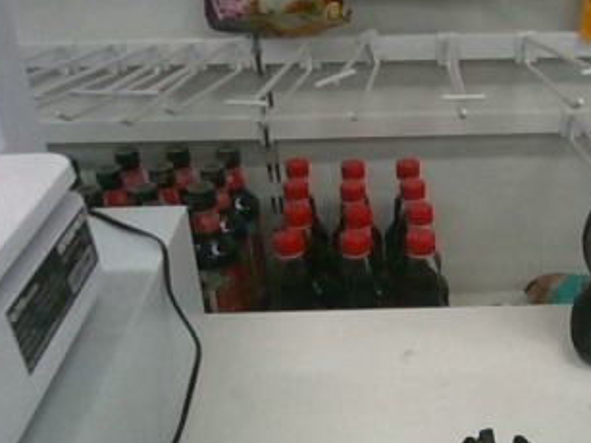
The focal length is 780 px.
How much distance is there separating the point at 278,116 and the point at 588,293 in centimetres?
56.8

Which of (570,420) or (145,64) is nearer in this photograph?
(570,420)

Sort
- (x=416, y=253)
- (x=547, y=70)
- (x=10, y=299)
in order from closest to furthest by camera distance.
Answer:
(x=10, y=299) < (x=416, y=253) < (x=547, y=70)

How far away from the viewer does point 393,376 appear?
1.791 feet

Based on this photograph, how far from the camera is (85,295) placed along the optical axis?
41.0cm

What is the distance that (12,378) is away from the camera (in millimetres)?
329

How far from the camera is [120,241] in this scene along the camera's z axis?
516 mm

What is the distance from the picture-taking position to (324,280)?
839 millimetres

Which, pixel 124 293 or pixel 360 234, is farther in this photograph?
pixel 360 234

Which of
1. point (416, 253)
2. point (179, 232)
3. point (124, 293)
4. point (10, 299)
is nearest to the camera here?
point (10, 299)

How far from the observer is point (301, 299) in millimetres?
844

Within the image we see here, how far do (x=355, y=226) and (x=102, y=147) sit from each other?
384 millimetres

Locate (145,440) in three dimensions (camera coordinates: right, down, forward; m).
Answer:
(-0.081, 0.121, 0.439)

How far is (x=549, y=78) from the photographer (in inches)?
38.44

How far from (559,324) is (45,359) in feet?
1.26

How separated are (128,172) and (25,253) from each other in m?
0.66

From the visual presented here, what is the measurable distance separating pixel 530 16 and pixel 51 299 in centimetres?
75.9

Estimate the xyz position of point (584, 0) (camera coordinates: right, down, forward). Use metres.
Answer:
(0.351, -0.270, 0.925)

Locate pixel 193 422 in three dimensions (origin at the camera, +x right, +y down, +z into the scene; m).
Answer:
(-0.066, 0.133, 0.520)

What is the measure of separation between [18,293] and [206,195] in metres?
0.60

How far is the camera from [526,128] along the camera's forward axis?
99.9cm

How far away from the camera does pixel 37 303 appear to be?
1.170ft
